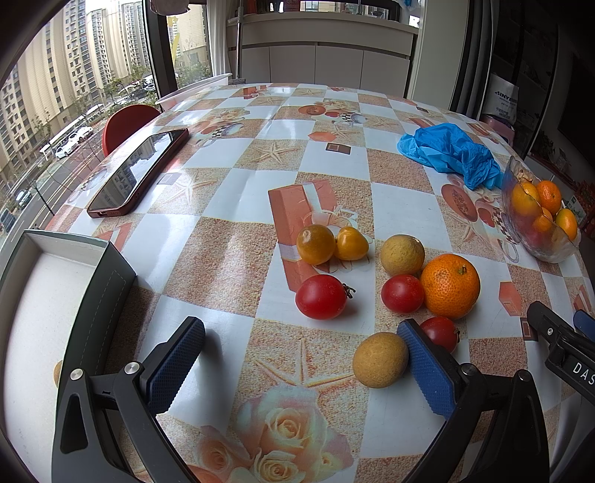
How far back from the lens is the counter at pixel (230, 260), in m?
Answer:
0.141
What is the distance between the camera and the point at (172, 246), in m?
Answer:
0.148
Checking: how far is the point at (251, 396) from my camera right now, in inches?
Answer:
3.7
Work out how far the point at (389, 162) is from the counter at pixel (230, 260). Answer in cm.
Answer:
18.5
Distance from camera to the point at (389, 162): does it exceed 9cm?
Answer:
yes
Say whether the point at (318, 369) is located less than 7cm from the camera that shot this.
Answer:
no
